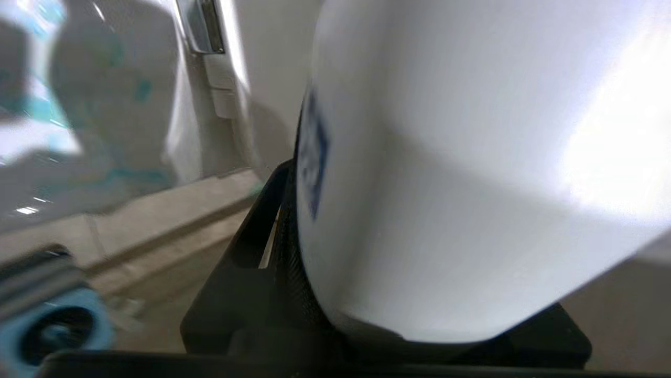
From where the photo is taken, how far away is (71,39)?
0.581 feet

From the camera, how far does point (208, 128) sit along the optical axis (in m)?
0.235

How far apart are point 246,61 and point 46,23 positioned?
0.324ft

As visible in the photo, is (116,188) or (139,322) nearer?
(116,188)

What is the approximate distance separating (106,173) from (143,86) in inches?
2.24

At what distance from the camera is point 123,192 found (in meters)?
0.212

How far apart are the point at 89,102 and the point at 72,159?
34 millimetres

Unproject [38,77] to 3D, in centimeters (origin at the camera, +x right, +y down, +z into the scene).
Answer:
(-15.4, -5.7, 17.2)

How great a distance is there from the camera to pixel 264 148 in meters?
0.220

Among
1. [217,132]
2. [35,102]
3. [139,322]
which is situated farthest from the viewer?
[139,322]

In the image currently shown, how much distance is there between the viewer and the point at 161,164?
0.732 feet

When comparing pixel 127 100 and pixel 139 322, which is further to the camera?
pixel 139 322

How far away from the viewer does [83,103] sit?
0.186 m

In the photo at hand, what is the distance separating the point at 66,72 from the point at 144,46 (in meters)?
0.043

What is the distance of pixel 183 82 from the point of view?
0.219m

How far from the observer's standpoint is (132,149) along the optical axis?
20.9 centimetres

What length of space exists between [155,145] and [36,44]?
7.4cm

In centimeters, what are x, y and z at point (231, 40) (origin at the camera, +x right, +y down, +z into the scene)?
(-6.2, -8.6, 19.6)

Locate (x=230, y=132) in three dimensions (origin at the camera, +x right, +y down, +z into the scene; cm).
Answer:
(-7.6, -4.0, 24.0)

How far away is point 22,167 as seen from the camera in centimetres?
17.5

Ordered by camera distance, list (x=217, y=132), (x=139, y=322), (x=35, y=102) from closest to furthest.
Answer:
1. (x=35, y=102)
2. (x=217, y=132)
3. (x=139, y=322)

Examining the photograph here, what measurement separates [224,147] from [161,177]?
4.6 centimetres

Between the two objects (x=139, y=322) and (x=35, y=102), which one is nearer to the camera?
(x=35, y=102)
